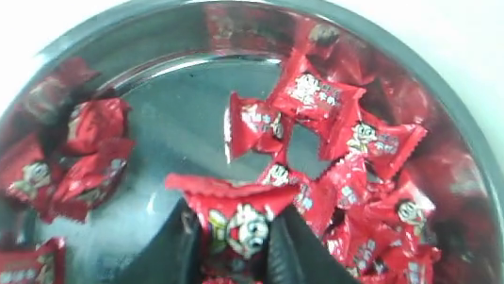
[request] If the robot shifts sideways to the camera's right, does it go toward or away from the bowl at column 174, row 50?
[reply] away from
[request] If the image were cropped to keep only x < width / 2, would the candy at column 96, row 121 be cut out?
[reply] no
